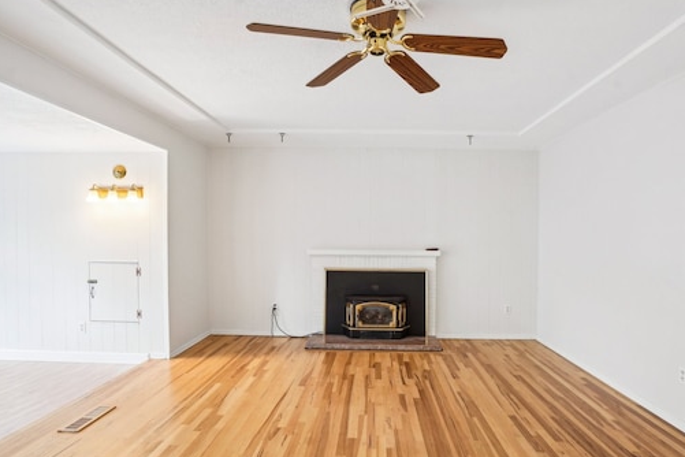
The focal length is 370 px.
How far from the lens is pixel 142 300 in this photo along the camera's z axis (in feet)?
14.5

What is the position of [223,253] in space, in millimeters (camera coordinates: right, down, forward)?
(-1646, 374, 5312)

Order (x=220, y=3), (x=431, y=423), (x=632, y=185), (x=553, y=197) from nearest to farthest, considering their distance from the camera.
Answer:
(x=220, y=3)
(x=431, y=423)
(x=632, y=185)
(x=553, y=197)

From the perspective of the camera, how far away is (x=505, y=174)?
502 centimetres

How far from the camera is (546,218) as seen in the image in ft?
15.5

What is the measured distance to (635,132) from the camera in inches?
122

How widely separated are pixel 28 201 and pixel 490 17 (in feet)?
17.3

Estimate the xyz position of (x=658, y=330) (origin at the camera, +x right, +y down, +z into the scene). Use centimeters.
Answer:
(255, 82, 275)

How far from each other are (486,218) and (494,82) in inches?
93.7

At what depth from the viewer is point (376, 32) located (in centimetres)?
186

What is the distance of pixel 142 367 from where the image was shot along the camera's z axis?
3.98m

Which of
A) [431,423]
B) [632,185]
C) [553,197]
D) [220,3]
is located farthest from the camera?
[553,197]

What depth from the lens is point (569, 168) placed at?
418 cm

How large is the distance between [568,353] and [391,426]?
8.75ft

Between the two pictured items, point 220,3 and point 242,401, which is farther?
point 242,401

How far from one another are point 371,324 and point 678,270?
10.6 feet

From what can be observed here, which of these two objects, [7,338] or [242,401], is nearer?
[242,401]

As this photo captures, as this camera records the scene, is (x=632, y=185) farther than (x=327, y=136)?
No

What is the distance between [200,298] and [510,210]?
14.5 ft

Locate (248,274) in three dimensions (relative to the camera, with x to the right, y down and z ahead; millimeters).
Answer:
(-1302, 661, 5272)

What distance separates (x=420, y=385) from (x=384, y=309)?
153cm

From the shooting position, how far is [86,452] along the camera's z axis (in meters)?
2.41

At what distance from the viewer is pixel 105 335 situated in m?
4.49
